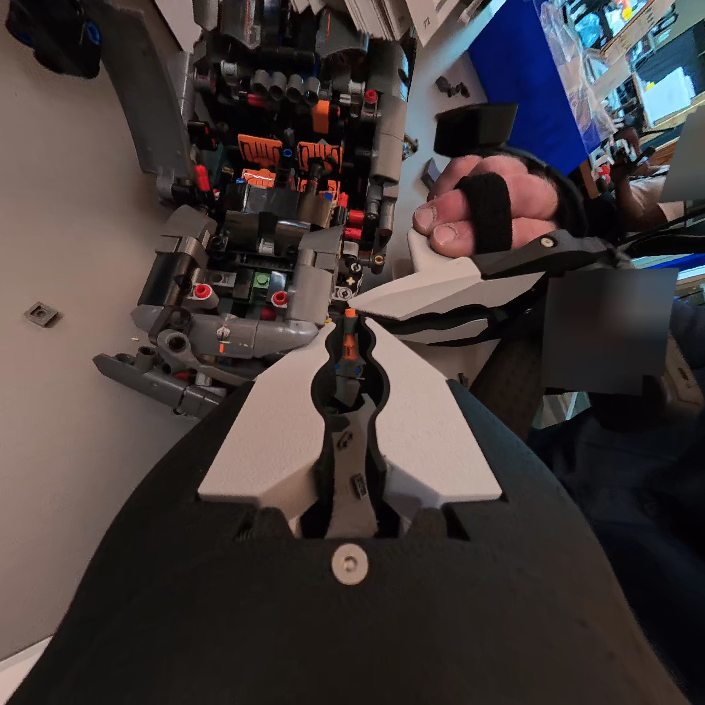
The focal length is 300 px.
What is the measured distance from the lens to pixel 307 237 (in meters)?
0.123

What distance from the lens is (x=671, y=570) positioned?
0.859 feet

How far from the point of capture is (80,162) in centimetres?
15.6

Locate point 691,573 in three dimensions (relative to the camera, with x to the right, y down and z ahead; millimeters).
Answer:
(281, 182, 254)

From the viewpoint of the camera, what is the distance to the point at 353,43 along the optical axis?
0.127 meters

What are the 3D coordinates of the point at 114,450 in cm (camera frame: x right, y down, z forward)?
(-11.3, 4.6, 14.5)

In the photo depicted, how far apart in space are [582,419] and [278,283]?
17.37 inches

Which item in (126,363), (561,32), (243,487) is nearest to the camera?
(243,487)

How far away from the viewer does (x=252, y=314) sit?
5.36 inches

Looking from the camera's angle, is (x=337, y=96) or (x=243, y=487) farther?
(x=337, y=96)

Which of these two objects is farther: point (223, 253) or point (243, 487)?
point (223, 253)

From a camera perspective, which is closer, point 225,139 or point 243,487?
point 243,487

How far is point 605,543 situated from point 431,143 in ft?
1.605

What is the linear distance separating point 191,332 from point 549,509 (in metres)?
0.115

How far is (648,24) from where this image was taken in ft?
5.054

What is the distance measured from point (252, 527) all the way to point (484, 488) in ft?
0.157

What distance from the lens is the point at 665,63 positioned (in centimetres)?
430.5

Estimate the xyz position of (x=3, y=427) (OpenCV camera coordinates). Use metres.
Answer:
(-0.143, 0.030, 0.124)

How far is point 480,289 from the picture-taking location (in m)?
0.155

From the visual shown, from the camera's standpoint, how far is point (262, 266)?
13.6 centimetres

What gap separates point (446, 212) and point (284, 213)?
0.296 ft

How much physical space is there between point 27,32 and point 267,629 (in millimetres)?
186

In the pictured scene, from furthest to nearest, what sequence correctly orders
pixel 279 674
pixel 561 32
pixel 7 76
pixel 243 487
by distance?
pixel 561 32
pixel 7 76
pixel 243 487
pixel 279 674
